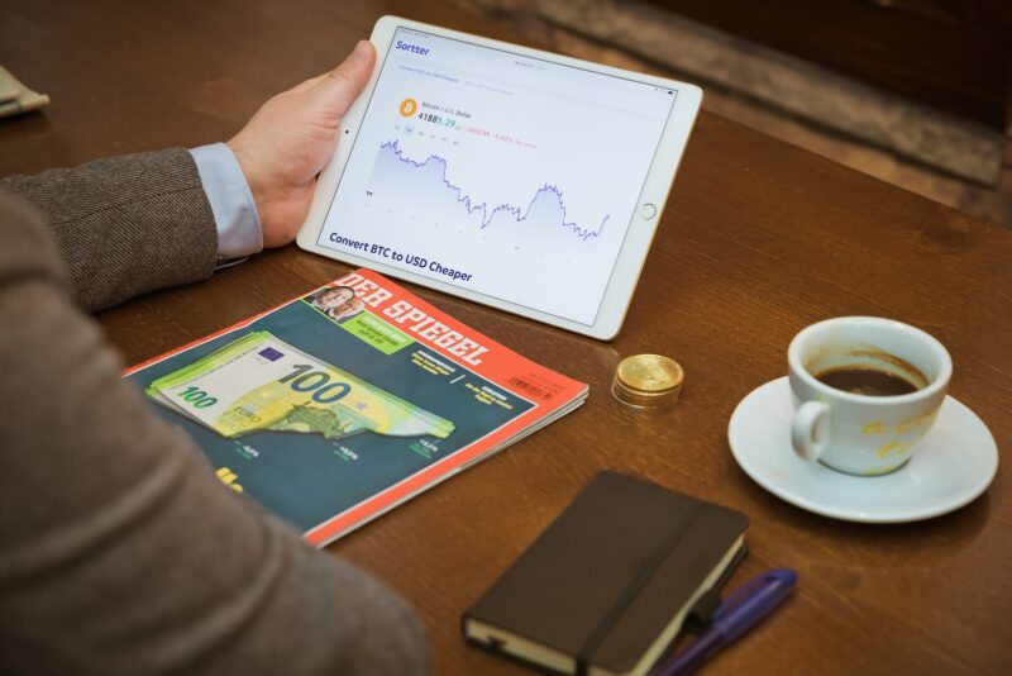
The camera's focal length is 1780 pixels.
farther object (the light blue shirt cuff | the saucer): The light blue shirt cuff
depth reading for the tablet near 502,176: 1.27 metres
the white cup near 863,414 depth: 1.04 metres
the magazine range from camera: 1.14 metres
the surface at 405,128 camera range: 1.31 metres
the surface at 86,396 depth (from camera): 0.79 metres
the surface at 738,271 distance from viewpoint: 1.29 metres
